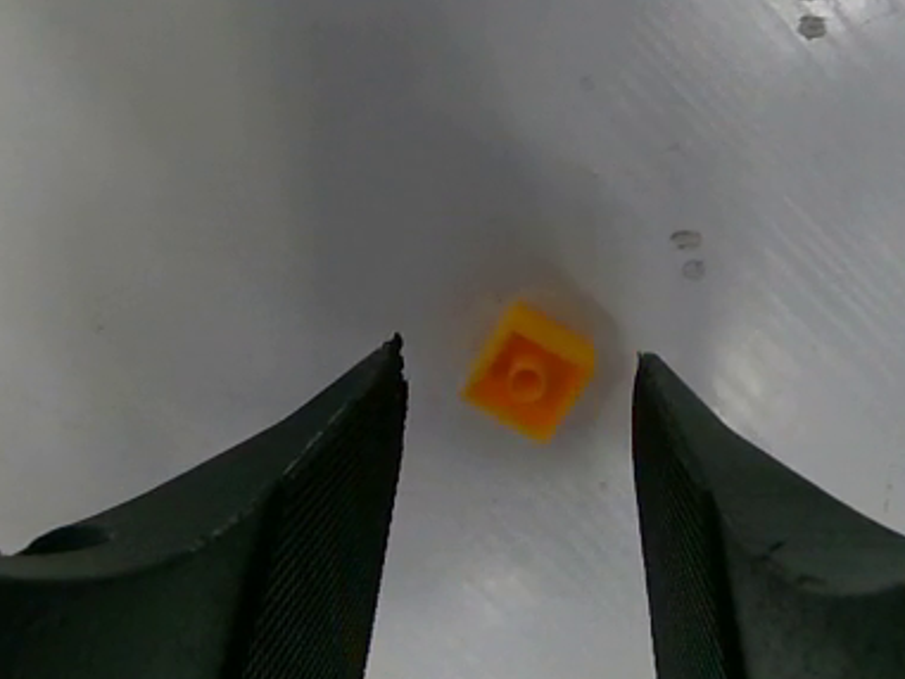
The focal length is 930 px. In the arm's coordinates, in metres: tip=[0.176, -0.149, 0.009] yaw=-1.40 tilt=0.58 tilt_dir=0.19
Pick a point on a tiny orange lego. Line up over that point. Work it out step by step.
Tiny orange lego: pixel (533, 371)
Where the gripper would land: (516, 364)
Offset right in the image: about 0.003 m
Offset up in the image: about -0.001 m
Image right, in the arm's axes = (cos(yaw), sin(yaw)) = (cos(-1.40), sin(-1.40)) = (0.170, -0.985)
Image up, in the arm's axes = (-sin(yaw), cos(yaw)) = (0.985, 0.170)
Move = offset right * image right + offset up * image up = 0.003 * (0.170, -0.985) + (-0.001) * (0.985, 0.170) = (0.000, -0.003) m
Target = tip + move = (0.176, -0.149) + (0.000, -0.003) = (0.176, -0.152) m
Distance to move = sqrt(0.000^2 + (-0.003)^2) = 0.003 m
Already lined up (within 0.02 m)? 0.003 < 0.02, so yes
